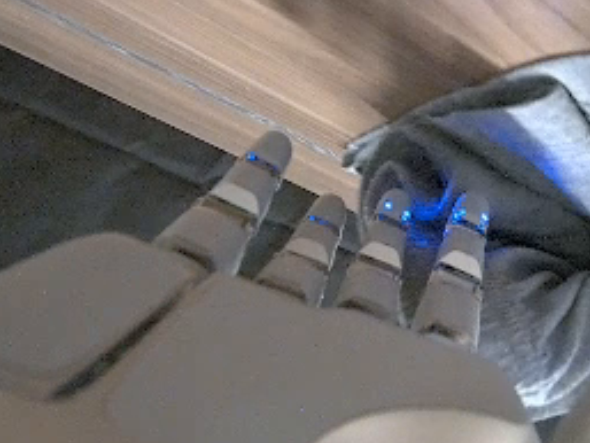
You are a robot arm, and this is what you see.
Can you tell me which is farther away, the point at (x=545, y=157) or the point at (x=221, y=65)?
the point at (x=221, y=65)
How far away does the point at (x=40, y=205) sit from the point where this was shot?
62.9 cm
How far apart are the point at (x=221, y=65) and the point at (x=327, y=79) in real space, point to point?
8.8 cm
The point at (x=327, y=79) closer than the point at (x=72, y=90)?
yes
